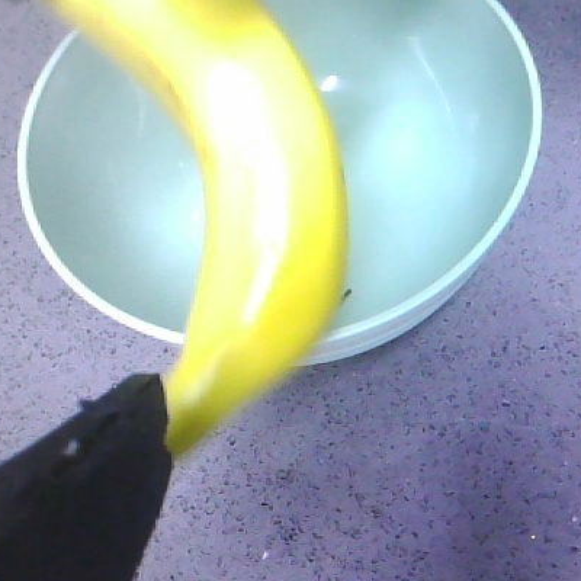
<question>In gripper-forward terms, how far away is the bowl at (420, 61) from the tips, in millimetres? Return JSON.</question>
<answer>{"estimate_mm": 247}</answer>
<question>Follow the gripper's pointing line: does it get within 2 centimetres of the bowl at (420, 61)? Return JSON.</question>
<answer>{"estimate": false}</answer>
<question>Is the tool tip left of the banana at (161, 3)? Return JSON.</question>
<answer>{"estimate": false}</answer>
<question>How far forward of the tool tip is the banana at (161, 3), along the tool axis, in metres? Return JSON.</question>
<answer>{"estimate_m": 0.06}</answer>
